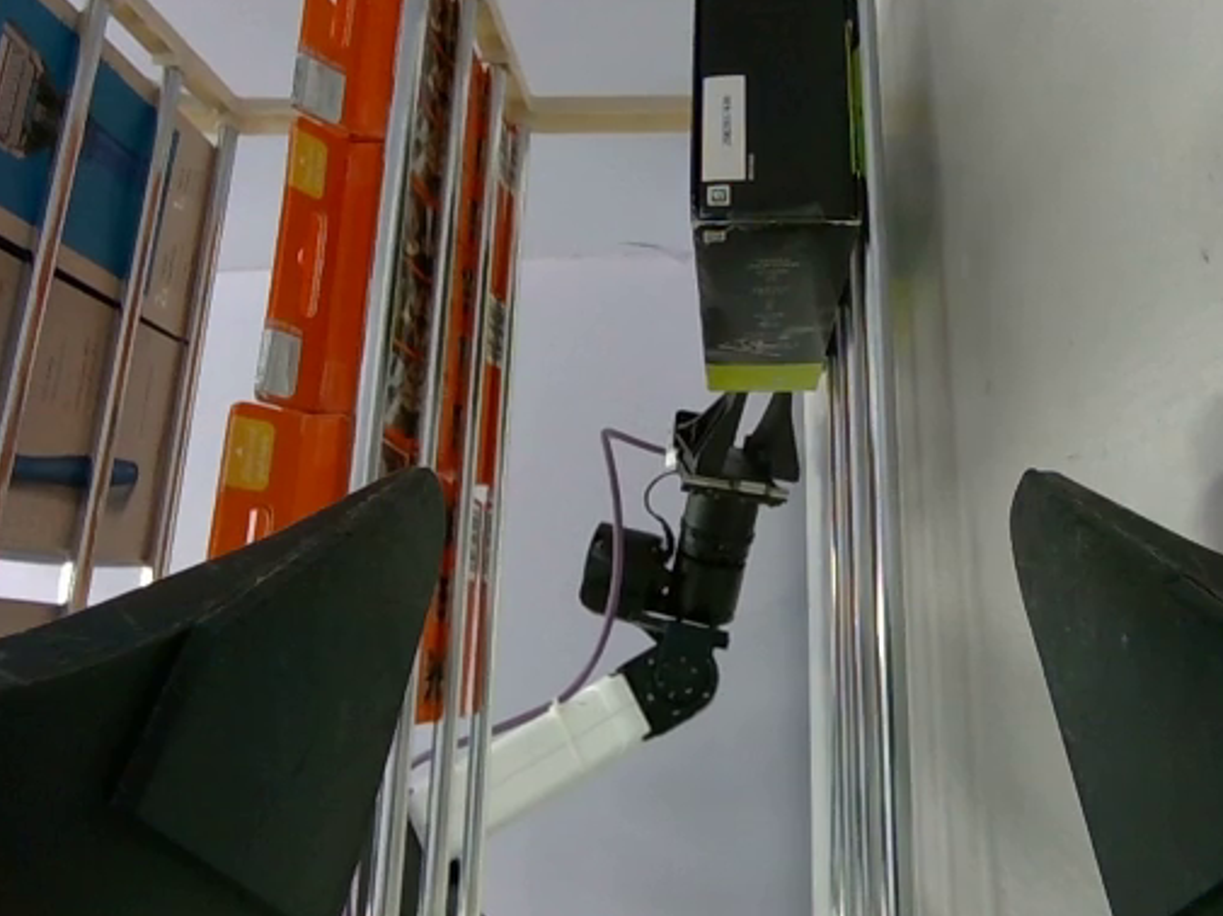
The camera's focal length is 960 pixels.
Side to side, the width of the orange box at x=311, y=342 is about 29 millimeters.
